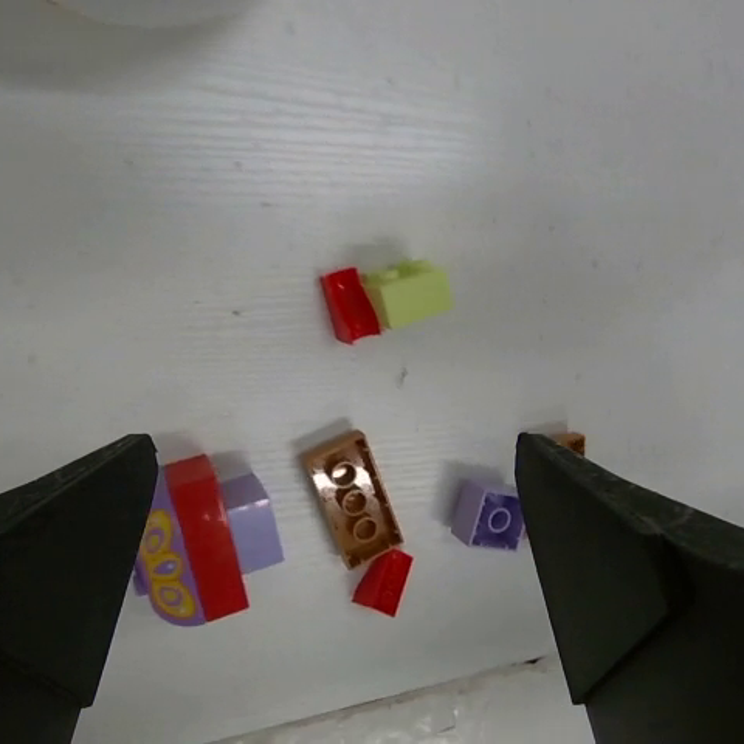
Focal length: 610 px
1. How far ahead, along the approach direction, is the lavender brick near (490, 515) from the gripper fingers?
About 61 mm
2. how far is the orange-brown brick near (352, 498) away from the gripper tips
About 155 mm
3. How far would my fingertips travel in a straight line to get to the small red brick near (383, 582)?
About 180 mm
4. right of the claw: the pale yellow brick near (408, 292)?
Yep
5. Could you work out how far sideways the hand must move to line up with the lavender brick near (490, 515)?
Right 76 mm
